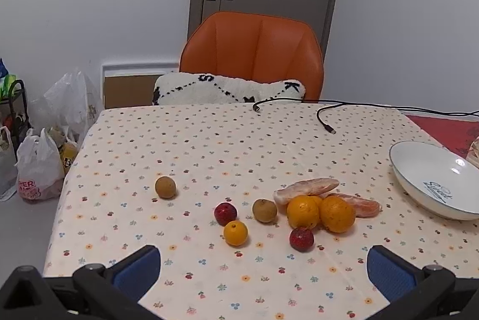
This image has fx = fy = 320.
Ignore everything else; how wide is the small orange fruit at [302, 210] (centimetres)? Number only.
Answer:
3.5
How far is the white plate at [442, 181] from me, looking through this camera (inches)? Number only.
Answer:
18.9
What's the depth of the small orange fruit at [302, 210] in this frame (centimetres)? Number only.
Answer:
33.1
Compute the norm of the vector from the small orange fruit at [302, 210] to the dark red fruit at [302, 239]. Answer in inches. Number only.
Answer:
1.2
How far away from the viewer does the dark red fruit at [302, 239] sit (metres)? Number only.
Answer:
0.317
